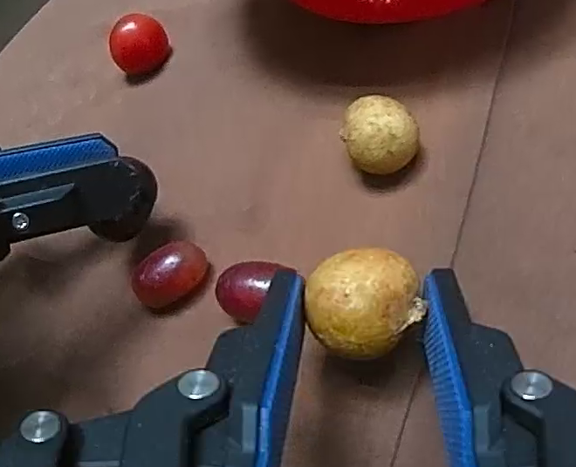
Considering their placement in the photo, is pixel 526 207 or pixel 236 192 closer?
pixel 526 207

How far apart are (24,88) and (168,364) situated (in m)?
0.258

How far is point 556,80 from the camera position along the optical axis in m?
0.169

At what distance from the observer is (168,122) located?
240mm

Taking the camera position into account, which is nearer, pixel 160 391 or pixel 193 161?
pixel 160 391

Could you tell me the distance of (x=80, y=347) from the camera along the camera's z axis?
0.187 meters

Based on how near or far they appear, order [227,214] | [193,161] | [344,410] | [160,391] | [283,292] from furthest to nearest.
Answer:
1. [193,161]
2. [227,214]
3. [344,410]
4. [283,292]
5. [160,391]

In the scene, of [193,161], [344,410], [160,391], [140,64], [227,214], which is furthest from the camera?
[140,64]

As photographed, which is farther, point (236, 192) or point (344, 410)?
point (236, 192)

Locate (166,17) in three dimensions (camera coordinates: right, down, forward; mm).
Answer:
(-77, -128, 302)

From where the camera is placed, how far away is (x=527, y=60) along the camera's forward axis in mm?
178

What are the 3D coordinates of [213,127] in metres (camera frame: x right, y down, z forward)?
(-0.032, -0.044, 0.225)

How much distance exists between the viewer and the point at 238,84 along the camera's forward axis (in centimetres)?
23.5

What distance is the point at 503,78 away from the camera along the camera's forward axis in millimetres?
179

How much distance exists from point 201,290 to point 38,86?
0.752 feet

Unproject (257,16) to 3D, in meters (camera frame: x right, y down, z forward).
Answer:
(-0.018, -0.112, 0.262)

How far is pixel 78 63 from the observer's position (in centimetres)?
31.6

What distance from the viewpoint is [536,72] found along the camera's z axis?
0.174 metres

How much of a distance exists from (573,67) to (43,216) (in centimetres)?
18.5

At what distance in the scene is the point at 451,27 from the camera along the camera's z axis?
204 millimetres

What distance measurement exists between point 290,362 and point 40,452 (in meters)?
0.049

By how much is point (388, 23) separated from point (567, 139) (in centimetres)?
10.2

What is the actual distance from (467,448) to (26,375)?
176mm
